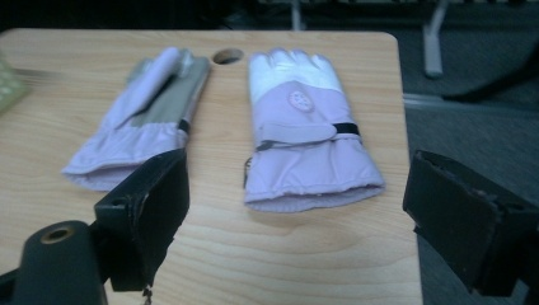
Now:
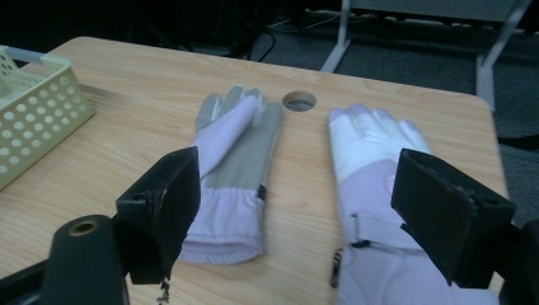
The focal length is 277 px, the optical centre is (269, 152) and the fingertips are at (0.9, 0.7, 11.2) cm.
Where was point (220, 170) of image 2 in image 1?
[146, 113]
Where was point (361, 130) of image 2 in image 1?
[274, 63]
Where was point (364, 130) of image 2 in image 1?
[276, 62]
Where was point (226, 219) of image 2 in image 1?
[146, 145]
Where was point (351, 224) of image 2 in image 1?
[259, 135]
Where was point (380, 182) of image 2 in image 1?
[285, 98]
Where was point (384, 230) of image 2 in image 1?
[285, 132]
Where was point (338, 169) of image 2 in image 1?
[253, 96]
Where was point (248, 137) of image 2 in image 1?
[173, 85]
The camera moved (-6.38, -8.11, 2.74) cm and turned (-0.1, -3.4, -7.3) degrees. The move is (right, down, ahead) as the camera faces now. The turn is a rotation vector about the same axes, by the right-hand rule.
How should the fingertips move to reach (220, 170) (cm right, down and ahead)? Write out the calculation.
Same point in image 1: (146, 113)
Lens distortion: small
Corrected for the turn = (146, 113) rotated by (0.1, 3.4, 7.3) degrees = (171, 99)
Disparity in y = 99 − 170 = -71 px
Pixels from centre = 99 − 152 = -53 px
Depth = (focal length × move down − pixels from centre × move ahead) ÷ disparity = (277 × (-8.11) − (-53) × 2.74) ÷ (-71) = (-2246.47 − (-145.22)) ÷ (-71) = -2101.25 ÷ (-71) = 29.6 cm
Right of the camera = (x − centre x) × depth ÷ focal length = (220 − 269) × 29.6 ÷ 277 = -5.2 cm
Down from the camera = (y − centre y) × depth ÷ focal length = (170 − 152) × 29.6 ÷ 277 = 1.9 cm
From the fingertips = (right, down, depth) − fingertips = (-5.2, 1.9, 29.6) − (0.9, 0.7, 11.2) = (-6.1, 1.2, 18.4) cm
If I closed now, would that point be between the fingertips? no
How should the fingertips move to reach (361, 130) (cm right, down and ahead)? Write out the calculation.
Same point in image 1: (274, 63)
Lens distortion: small
Corrected for the turn = (274, 63) rotated by (0.1, 3.4, 7.3) degrees = (302, 65)
Disparity in y = 65 − 130 = -65 px
Pixels from centre = 65 − 152 = -87 px
Depth = (focal length × move down − pixels from centre × move ahead) ÷ disparity = (277 × (-8.11) − (-87) × 2.74) ÷ (-65) = (-2246.47 − (-238.38)) ÷ (-65) = -2008.09 ÷ (-65) = 30.9 cm
Right of the camera = (x − centre x) × depth ÷ focal length = (361 − 269) × 30.9 ÷ 277 = 10.3 cm
Down from the camera = (y − centre y) × depth ÷ focal length = (130 − 152) × 30.9 ÷ 277 = -2.5 cm
From the fingertips = (right, down, depth) − fingertips = (10.3, -2.5, 30.9) − (0.9, 0.7, 11.2) = (9.4, -3.2, 19.7) cm
If I closed now, would that point be between the fingertips? no
